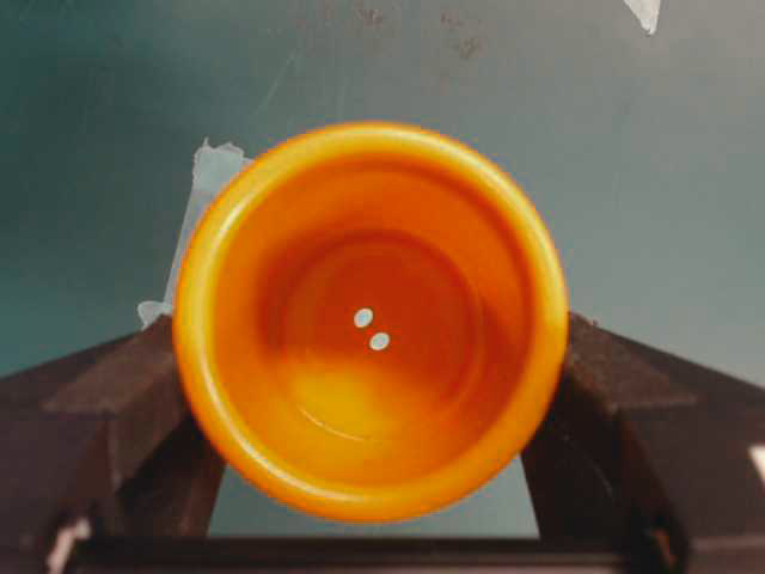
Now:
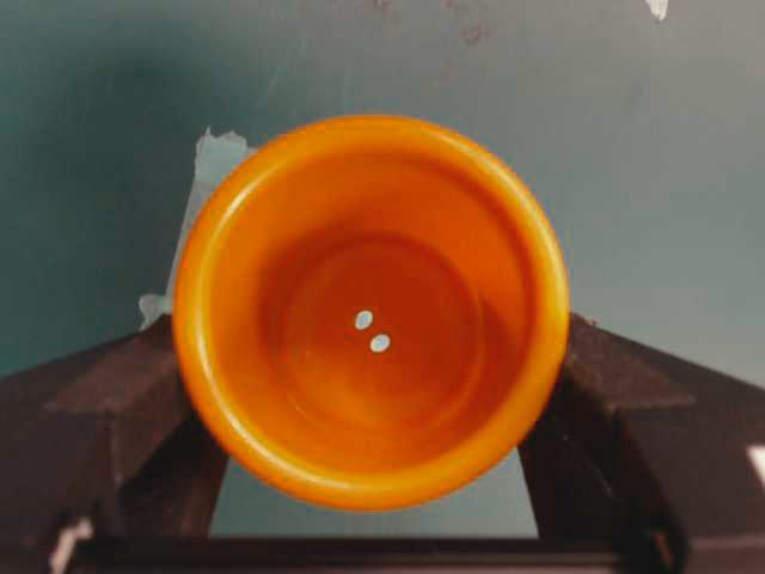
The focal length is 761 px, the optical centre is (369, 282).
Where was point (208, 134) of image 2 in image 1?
[206, 144]
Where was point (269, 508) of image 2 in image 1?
[264, 510]
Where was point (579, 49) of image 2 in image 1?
[570, 62]
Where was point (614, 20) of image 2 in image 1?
[606, 34]
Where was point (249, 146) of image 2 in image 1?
[245, 156]
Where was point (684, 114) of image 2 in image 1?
[673, 126]
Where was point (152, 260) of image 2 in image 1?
[151, 267]
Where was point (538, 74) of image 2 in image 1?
[530, 87]
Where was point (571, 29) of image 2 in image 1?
[564, 42]
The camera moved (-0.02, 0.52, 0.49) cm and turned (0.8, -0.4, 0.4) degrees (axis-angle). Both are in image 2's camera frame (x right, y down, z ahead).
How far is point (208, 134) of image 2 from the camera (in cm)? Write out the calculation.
Match in image 1: (206, 144)
Lens distortion: small
With the camera's turn undone = (206, 144) rotated by (-0.8, 0.4, -0.4) degrees = (211, 156)
Parallax in y = 156 − 134 = 22 px
Pixels from centre = 156 − 282 = -126 px
Depth = (focal length × move down − pixels from centre × move ahead) / parallax = (761 × 0.52 − (-126) × 0.49) / 22 = (395.72 − (-61.74)) / 22 = 457.46 / 22 = 20.8 cm
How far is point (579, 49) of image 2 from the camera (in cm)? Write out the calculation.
Match in image 1: (570, 62)
Lens distortion: small
With the camera's turn undone = (570, 62) rotated by (-0.8, 0.4, -0.4) degrees = (573, 72)
Parallax in y = 72 − 49 = 23 px
Pixels from centre = 72 − 282 = -210 px
Depth = (focal length × move down − pixels from centre × move ahead) / parallax = (761 × 0.52 − (-210) × 0.49) / 23 = (395.72 − (-102.9)) / 23 = 498.62 / 23 = 21.7 cm
